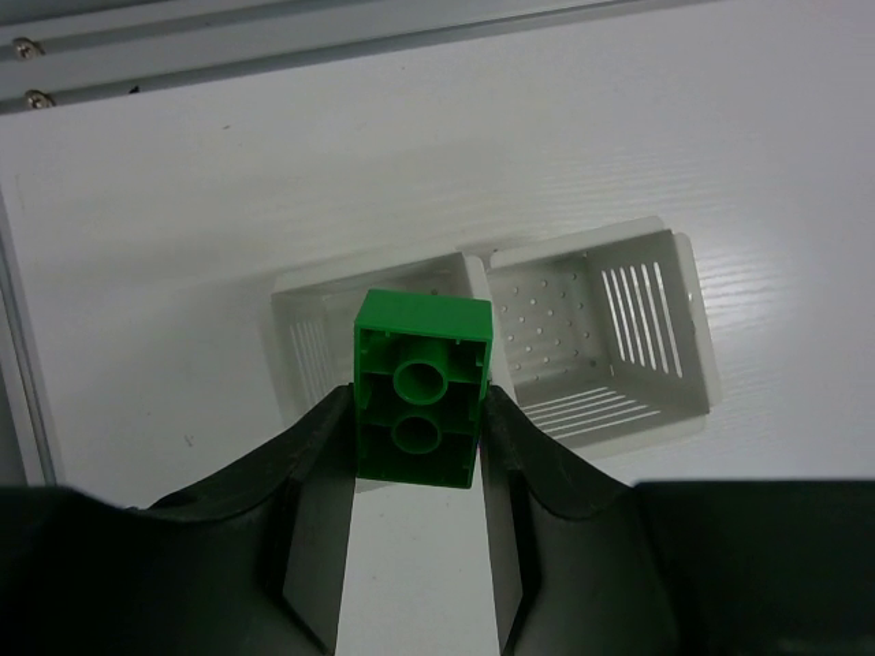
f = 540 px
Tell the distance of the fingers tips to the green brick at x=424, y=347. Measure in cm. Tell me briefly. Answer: The gap is 2.8 cm.
